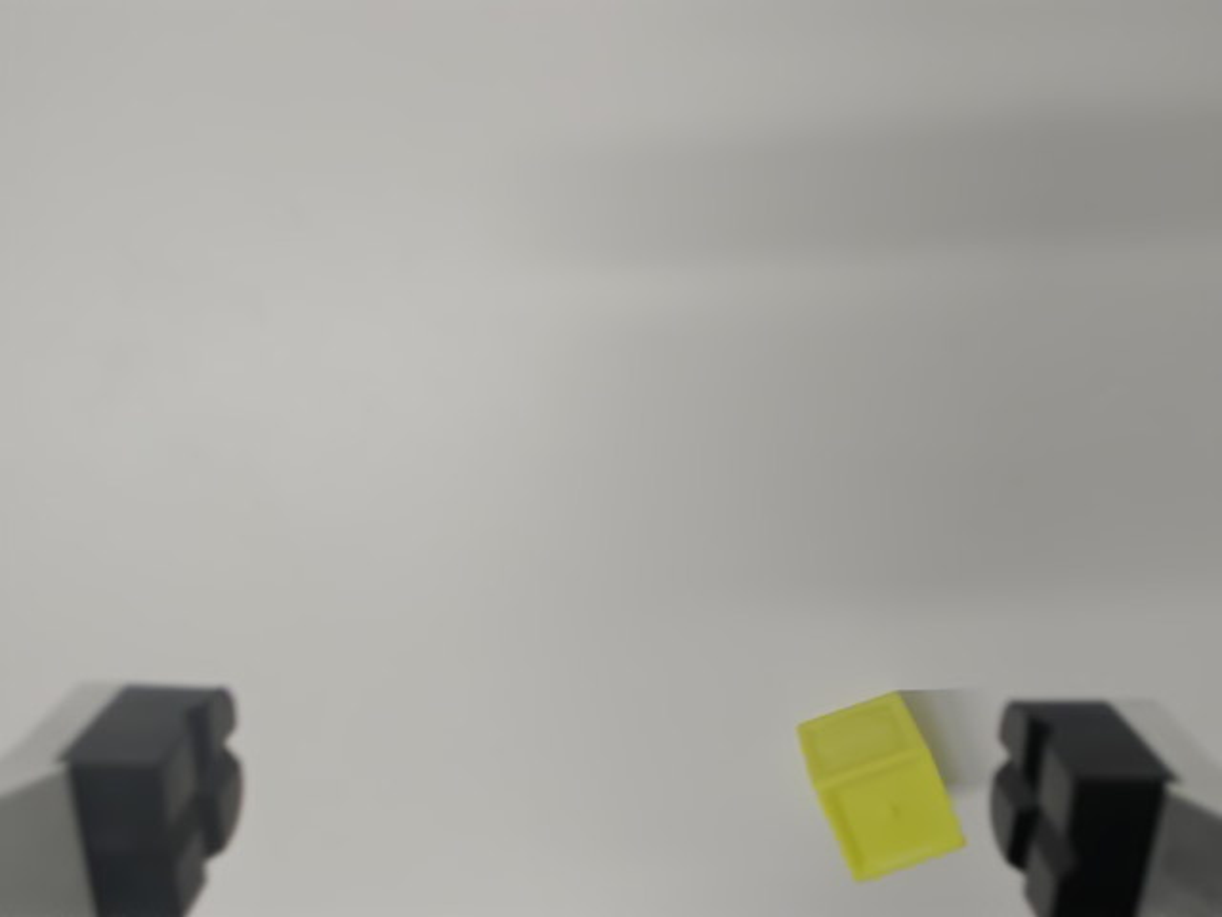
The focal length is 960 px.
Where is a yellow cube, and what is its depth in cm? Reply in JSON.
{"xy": [875, 778], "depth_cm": 43.4}
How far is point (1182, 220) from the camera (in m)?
0.432
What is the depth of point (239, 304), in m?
0.455
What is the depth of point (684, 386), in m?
0.455
